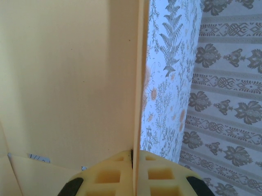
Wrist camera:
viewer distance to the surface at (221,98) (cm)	46.8
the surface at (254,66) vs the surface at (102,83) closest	surface at (102,83)
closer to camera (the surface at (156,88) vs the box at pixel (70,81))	box at pixel (70,81)
